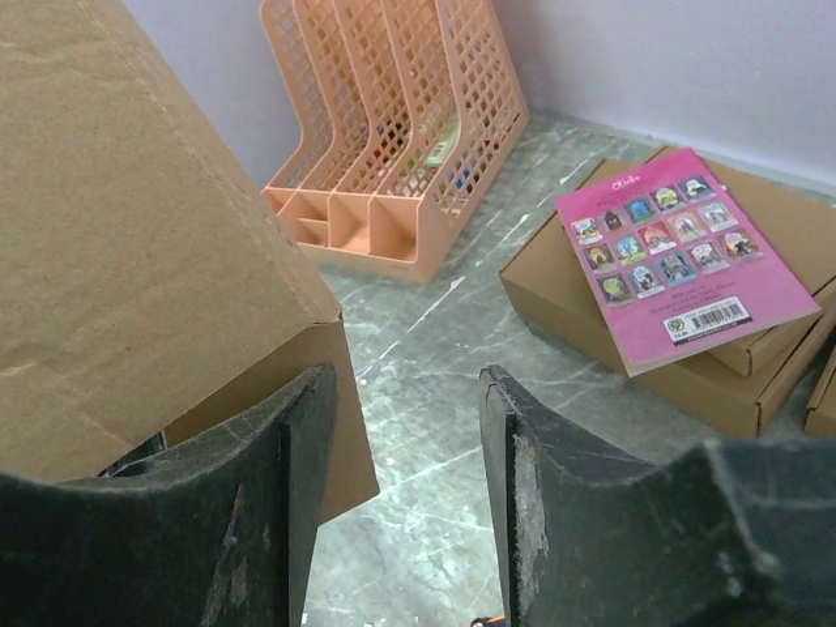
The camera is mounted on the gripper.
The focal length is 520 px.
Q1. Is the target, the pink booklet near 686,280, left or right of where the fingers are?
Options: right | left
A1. right

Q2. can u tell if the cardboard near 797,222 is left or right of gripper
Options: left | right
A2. right

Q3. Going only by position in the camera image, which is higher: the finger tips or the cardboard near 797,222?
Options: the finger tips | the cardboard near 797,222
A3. the cardboard near 797,222

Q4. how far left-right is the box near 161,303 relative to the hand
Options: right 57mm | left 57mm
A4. left 57mm

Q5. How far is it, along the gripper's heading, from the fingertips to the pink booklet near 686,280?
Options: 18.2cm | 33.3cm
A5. 18.2cm

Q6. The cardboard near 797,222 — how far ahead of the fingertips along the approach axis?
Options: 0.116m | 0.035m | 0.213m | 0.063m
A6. 0.213m

